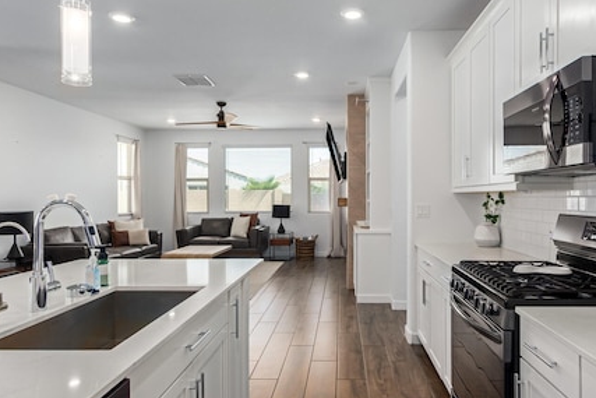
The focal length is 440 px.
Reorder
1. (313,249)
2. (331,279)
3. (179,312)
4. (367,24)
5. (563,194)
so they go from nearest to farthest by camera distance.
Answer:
(179,312)
(563,194)
(367,24)
(331,279)
(313,249)

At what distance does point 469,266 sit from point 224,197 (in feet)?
26.4

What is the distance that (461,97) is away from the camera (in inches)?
130

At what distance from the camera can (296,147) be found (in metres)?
9.62

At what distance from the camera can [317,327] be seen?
4294mm

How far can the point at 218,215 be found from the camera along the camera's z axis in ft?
32.3

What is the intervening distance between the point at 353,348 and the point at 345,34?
2.72 meters

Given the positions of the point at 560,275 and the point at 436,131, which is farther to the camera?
the point at 436,131

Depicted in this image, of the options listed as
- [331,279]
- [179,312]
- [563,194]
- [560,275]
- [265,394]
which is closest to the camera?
[179,312]

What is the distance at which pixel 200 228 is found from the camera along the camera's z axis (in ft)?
29.6

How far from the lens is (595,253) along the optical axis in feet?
6.33

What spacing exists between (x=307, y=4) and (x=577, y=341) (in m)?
2.89

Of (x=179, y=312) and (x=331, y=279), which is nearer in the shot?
(x=179, y=312)

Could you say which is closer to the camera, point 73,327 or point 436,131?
point 73,327

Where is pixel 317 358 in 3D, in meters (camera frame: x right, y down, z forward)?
(0.16, 1.26, 3.50)

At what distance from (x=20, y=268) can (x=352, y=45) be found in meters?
4.87

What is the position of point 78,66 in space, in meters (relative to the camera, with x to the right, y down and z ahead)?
(-0.92, -0.56, 1.93)

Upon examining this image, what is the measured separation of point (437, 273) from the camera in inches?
115

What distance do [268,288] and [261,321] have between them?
5.50 ft

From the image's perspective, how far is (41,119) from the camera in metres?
6.72

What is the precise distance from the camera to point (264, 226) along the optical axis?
8.94 meters

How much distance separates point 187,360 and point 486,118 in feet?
7.45

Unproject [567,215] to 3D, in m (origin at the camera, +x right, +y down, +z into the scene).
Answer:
(1.42, 0.09, 2.21)
